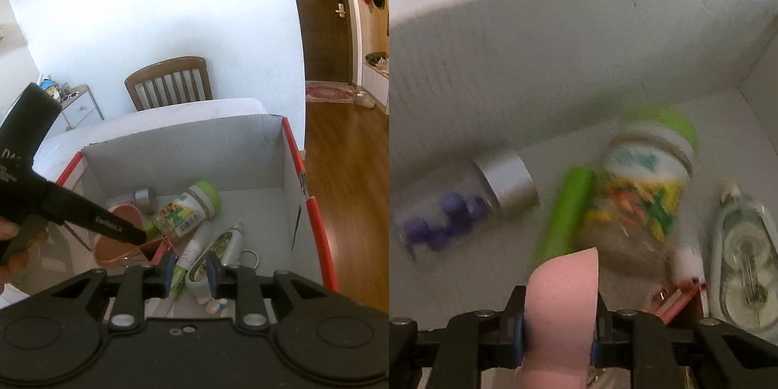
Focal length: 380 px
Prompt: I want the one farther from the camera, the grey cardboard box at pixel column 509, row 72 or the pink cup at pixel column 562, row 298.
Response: The grey cardboard box

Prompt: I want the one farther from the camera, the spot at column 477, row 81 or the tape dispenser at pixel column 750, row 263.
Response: The tape dispenser at pixel column 750, row 263

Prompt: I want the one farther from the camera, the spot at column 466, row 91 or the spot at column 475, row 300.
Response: The spot at column 475, row 300

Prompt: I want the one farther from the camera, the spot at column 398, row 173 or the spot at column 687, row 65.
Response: The spot at column 687, row 65

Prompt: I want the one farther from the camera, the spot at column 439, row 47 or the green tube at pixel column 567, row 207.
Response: The green tube at pixel column 567, row 207

